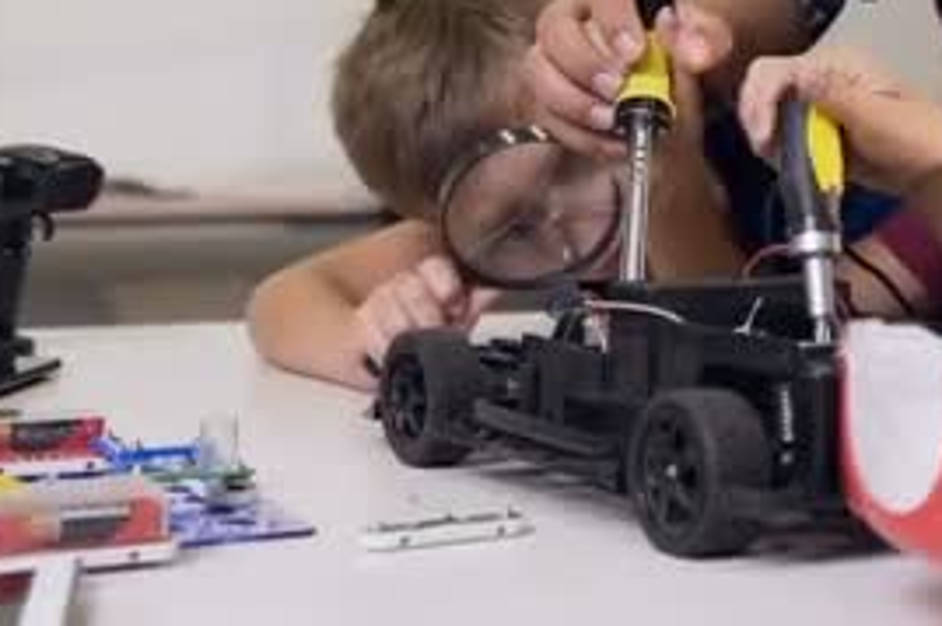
depth from camera for the point at x=569, y=414
150 centimeters
Which is nearer in depth, the point at x=905, y=438 or the magnifying glass?
the point at x=905, y=438
Along the viewing direction, how far away is the point at x=478, y=400?
155 centimeters
What's the camera depth reading for the point at x=656, y=316?
145 centimeters
